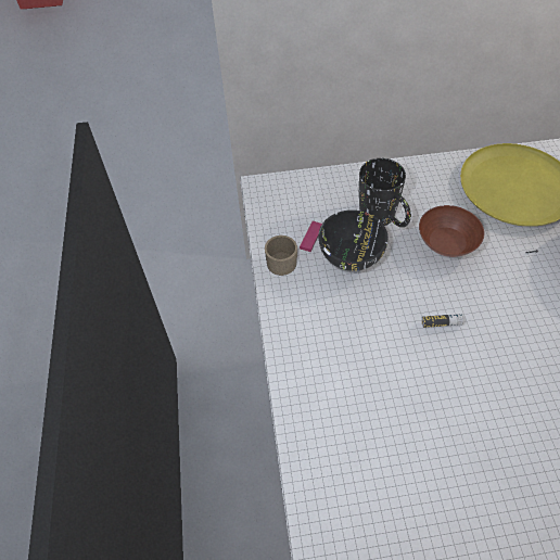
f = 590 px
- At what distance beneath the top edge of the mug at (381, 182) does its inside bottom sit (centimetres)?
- 10.0 centimetres
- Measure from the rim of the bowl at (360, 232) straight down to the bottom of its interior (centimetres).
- 4.8 centimetres
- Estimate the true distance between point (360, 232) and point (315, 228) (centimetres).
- 8.5 centimetres
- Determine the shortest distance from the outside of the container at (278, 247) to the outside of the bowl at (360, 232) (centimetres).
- 3.8 centimetres
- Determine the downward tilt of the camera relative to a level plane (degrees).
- 55 degrees
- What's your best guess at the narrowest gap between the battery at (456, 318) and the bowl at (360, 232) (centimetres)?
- 11.8 centimetres
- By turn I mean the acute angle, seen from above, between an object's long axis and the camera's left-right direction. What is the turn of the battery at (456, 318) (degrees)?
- 3 degrees
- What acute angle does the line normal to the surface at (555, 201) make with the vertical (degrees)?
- 0 degrees
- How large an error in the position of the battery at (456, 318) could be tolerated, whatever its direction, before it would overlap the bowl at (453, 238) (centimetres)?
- 10.6 centimetres
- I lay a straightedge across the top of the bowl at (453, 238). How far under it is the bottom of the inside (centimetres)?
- 3.4 centimetres
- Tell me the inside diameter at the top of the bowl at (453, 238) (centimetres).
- 11.1 centimetres
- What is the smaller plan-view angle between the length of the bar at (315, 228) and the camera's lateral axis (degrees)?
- 68 degrees
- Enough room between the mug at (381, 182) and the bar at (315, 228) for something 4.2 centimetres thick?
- yes
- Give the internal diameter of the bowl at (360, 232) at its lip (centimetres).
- 11.1 centimetres
